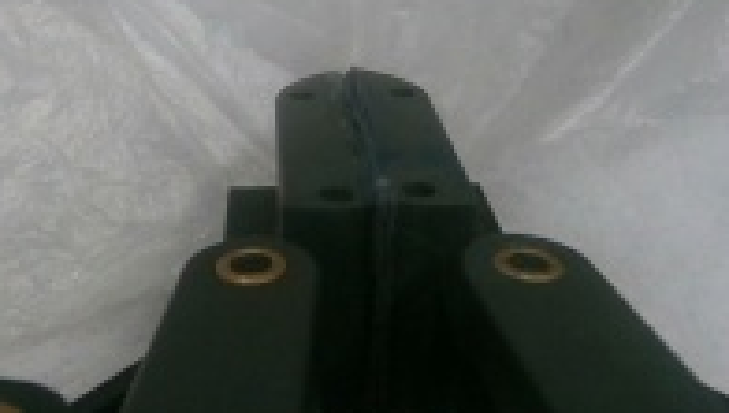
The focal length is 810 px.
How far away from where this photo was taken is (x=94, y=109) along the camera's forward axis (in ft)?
0.36

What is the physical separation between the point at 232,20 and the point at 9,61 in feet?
0.11

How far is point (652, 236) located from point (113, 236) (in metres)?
0.07

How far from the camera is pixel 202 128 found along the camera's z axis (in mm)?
110

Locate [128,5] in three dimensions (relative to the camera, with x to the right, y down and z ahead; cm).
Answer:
(-3.5, -3.0, 11.7)

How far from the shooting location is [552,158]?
114 millimetres

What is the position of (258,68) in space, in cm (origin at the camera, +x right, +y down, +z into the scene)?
(-1.5, -2.0, 11.5)

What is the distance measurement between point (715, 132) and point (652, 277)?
2.5 centimetres

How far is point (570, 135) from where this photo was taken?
116 millimetres

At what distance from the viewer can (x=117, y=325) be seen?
98 millimetres

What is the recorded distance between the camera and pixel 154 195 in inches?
4.16

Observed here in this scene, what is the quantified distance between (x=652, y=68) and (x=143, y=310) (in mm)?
80

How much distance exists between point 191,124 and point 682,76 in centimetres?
7.1

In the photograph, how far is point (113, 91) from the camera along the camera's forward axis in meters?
0.11

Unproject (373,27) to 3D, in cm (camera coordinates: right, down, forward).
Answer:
(0.1, -2.6, 12.0)

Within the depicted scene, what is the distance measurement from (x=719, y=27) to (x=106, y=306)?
98mm

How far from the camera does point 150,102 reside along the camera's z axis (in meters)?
0.11

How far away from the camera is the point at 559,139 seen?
0.377 ft
